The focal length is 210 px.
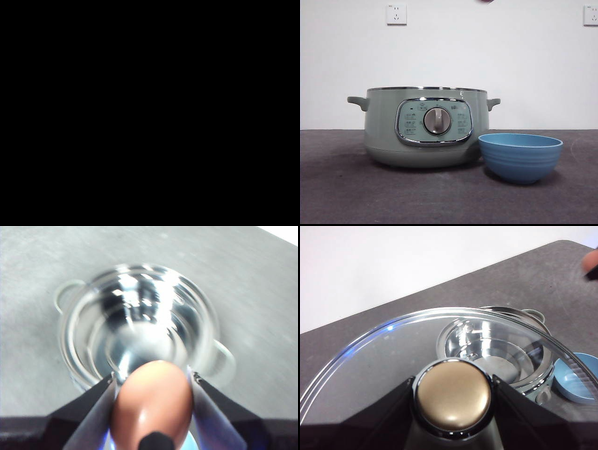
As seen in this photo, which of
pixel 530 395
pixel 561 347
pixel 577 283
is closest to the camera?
pixel 561 347

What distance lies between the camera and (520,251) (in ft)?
3.25

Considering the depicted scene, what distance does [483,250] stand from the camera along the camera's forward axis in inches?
35.87

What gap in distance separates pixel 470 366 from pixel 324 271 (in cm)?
76.3

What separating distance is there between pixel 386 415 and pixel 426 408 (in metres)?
0.02

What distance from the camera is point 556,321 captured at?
2.153ft

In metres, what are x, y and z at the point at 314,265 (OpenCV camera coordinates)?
(-0.421, -0.227, 0.687)

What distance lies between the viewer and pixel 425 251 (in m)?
0.81

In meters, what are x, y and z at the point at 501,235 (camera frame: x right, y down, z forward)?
(0.222, -0.428, 0.903)

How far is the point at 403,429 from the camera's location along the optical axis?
10.2 cm

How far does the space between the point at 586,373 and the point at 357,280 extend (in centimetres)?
77.9

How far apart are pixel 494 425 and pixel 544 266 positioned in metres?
0.92

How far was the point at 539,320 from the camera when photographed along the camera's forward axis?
47.8 centimetres

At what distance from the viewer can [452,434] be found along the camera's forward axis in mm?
93

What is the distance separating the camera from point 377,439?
7.7 cm

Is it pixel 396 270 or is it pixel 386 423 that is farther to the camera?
pixel 396 270

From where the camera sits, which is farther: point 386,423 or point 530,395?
point 530,395

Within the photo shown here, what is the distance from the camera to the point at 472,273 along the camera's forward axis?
927 mm

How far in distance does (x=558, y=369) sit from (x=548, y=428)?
0.48 m

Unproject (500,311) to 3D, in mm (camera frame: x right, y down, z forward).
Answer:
(125, -64, 520)

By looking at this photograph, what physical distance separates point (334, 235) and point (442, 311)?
0.64 meters

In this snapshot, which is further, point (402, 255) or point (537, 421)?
point (402, 255)

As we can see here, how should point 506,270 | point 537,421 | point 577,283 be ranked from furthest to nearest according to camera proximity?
point 506,270 > point 577,283 > point 537,421
